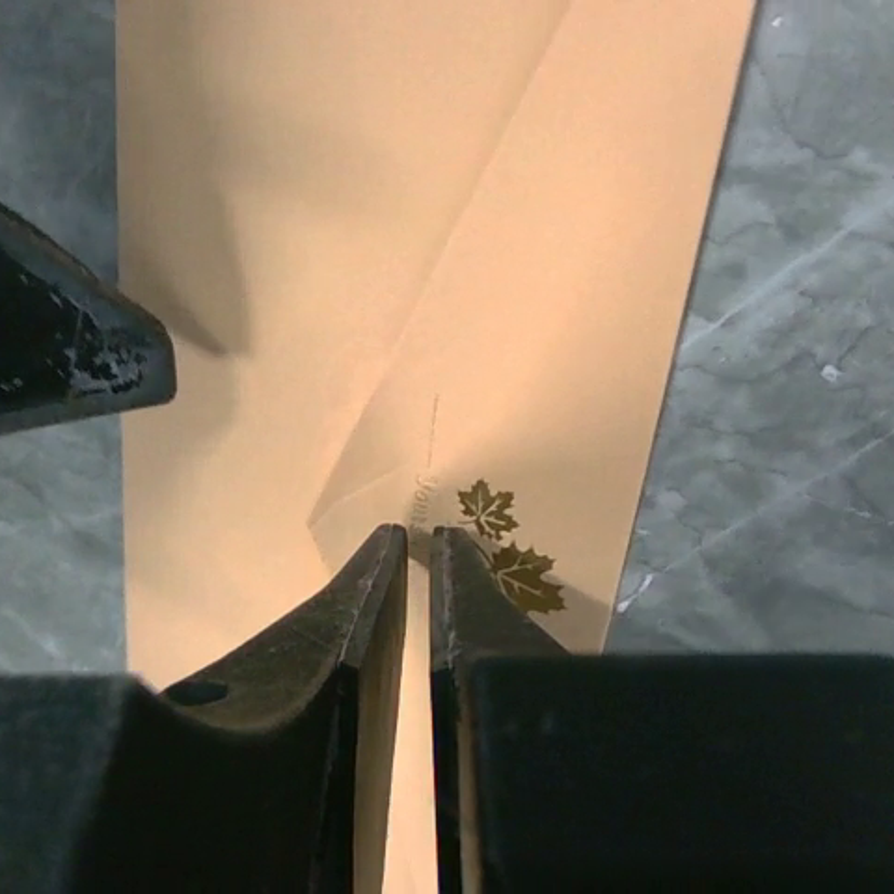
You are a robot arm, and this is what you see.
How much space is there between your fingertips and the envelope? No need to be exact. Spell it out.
Seven centimetres.
